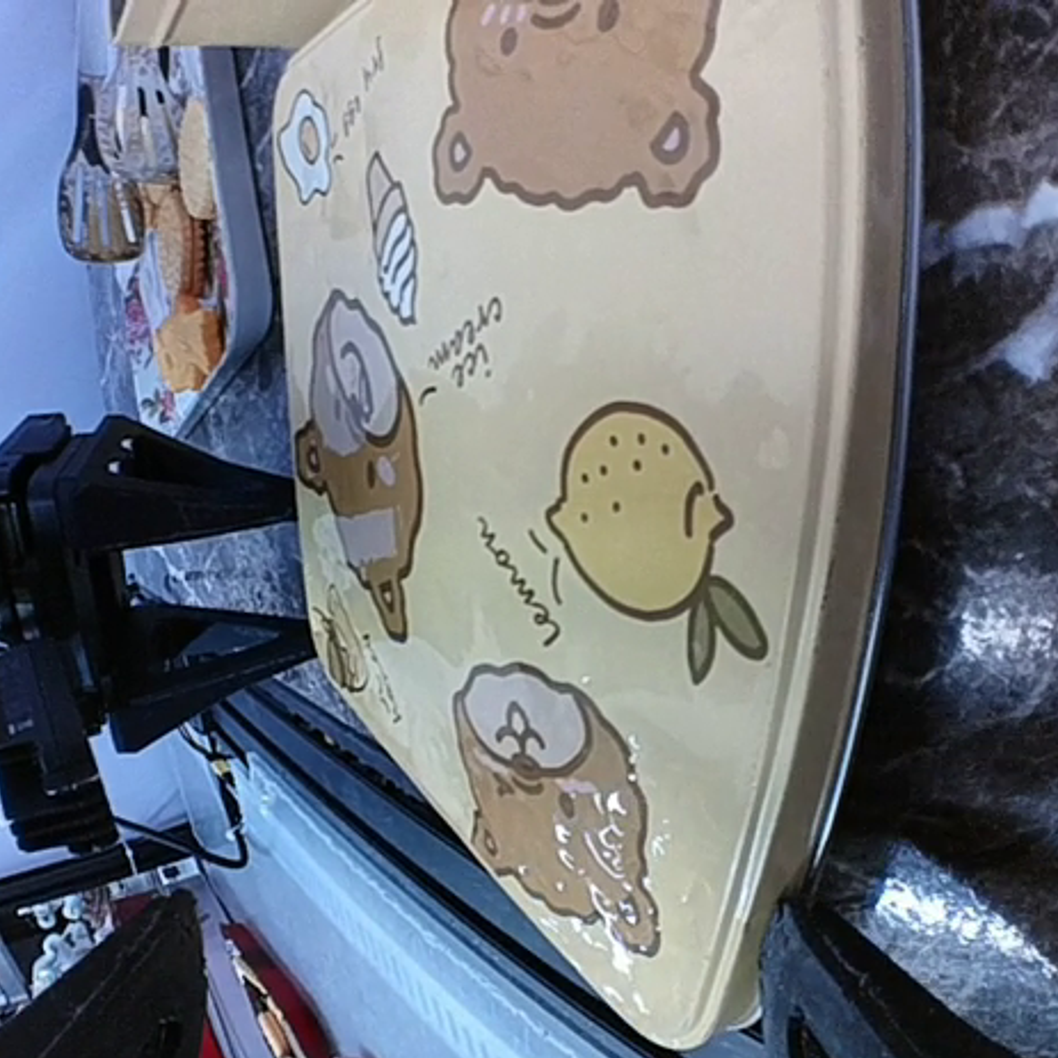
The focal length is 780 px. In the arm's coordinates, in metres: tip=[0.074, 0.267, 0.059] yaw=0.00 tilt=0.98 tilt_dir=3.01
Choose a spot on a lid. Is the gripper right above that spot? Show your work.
Lid: at (595, 234)
Where the gripper would land: (651, 857)
Gap right in the image ~ -0.021 m
Gap up in the image ~ 0.088 m
Image right, in the arm's axes = (cos(yaw), sin(yaw)) = (cos(0.00), sin(0.00)) = (1.000, 0.000)
Image up, in the arm's axes = (-sin(yaw), cos(yaw)) = (0.000, 1.000)
Move = gap right * image right + gap up * image up = -0.021 * (1.000, 0.000) + 0.088 * (0.000, 1.000) = (-0.021, 0.088) m
Target = tip + move = (0.074, 0.267) + (-0.021, 0.088) = (0.053, 0.355) m
Distance to move = sqrt((-0.021)**2 + 0.088**2) = 0.090 m
Lined up (within 0.02 m)? 0.090 >= 0.02, so no
